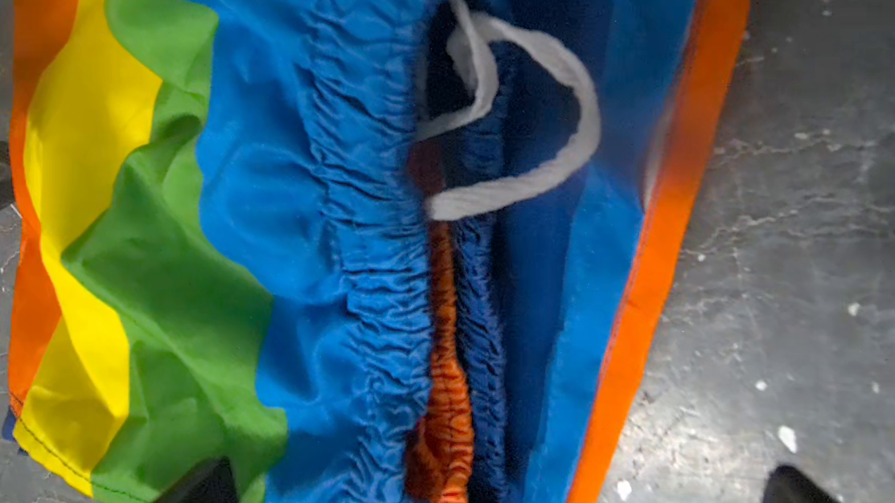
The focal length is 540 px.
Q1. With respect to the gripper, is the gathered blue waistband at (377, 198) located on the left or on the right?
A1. left

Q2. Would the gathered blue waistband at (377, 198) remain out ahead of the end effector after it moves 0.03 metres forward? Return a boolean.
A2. true

